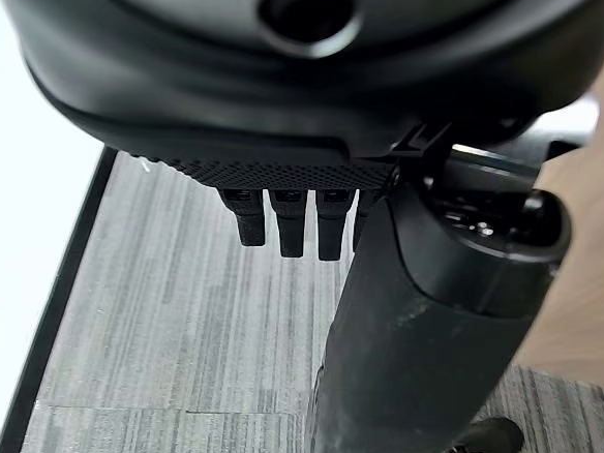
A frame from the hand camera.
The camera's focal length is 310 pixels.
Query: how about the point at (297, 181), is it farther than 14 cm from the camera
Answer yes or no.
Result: No.
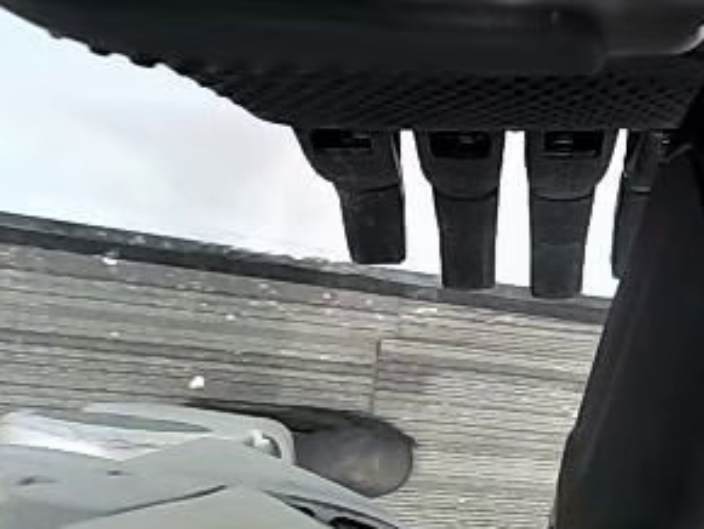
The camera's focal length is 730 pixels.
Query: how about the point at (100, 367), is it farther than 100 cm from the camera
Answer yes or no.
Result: No.
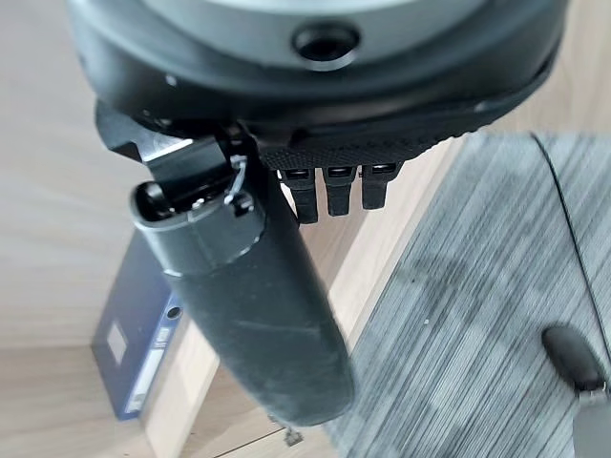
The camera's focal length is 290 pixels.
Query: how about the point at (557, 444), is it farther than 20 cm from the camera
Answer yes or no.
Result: Yes.
